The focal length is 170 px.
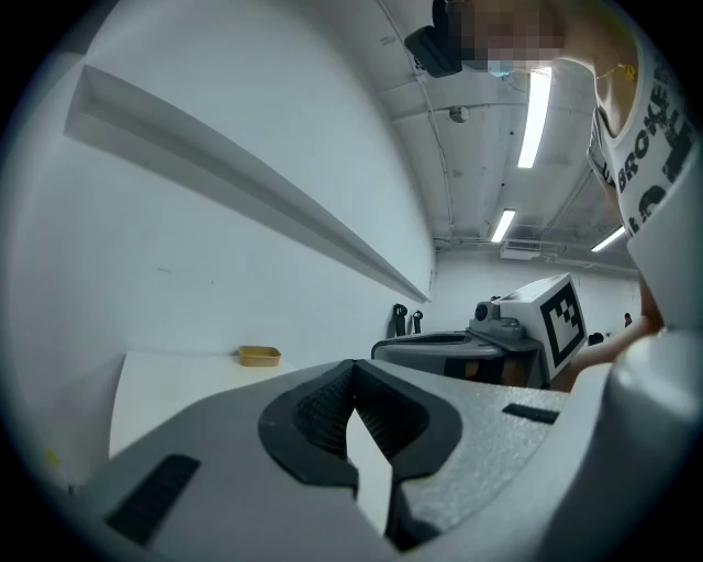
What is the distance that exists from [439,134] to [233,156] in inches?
101.10

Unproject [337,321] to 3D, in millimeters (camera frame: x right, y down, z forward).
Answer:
(-110, 306, 1196)

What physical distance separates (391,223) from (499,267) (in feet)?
14.89

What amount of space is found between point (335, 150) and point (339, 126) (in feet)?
0.71

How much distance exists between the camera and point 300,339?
0.91m

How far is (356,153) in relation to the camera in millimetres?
987

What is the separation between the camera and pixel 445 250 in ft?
15.78

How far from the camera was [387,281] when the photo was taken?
195.8cm

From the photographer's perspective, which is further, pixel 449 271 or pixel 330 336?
pixel 449 271

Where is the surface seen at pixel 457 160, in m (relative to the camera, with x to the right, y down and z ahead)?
(1.645, -1.873, 2.020)

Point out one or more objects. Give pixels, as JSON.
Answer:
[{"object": "small yellow dish", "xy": [259, 355]}]

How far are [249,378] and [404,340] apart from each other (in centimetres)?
58.1

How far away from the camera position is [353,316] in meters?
1.37

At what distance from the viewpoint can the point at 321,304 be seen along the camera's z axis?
104.1 centimetres

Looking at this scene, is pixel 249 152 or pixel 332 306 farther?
pixel 332 306

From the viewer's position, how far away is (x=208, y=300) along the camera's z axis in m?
0.51

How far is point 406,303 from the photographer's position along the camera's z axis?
2.80 m

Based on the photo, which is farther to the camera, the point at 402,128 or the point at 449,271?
the point at 449,271
